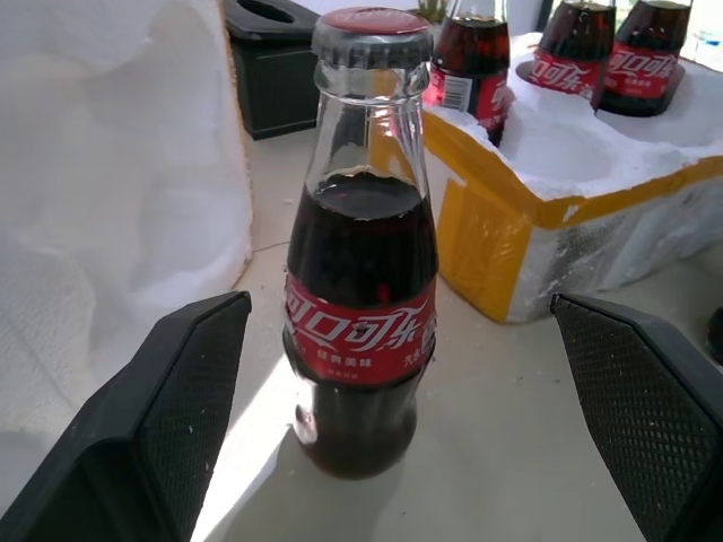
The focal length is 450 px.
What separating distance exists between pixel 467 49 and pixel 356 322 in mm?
198

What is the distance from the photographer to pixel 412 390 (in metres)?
0.178

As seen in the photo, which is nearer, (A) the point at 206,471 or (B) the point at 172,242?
(A) the point at 206,471

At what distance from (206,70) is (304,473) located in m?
0.200

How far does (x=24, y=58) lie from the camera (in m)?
0.128

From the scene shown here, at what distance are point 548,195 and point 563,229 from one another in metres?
0.023

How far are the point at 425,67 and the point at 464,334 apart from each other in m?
0.179

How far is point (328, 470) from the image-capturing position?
199 mm

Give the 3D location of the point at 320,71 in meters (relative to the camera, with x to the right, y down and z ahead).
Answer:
(-0.011, -0.054, 0.120)

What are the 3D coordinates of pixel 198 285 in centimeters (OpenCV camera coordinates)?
(-9.2, 0.7, 25.3)

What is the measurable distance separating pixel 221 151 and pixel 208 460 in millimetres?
210

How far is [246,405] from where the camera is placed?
0.735 ft

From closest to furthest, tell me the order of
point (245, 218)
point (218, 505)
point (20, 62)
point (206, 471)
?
point (206, 471) → point (20, 62) → point (218, 505) → point (245, 218)

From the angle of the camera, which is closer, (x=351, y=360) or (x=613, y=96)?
(x=351, y=360)

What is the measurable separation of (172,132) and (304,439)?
6.11 inches

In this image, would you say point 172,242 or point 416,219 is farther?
point 172,242

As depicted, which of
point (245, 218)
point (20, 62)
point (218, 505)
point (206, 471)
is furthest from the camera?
point (245, 218)

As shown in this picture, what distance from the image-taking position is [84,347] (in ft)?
0.570

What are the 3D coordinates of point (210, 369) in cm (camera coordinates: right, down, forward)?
(-2.6, 1.7, 7.8)

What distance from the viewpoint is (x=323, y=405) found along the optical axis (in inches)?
6.81

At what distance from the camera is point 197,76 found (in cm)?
21.6

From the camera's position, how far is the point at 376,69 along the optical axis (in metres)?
0.112

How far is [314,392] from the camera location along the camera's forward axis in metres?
0.170
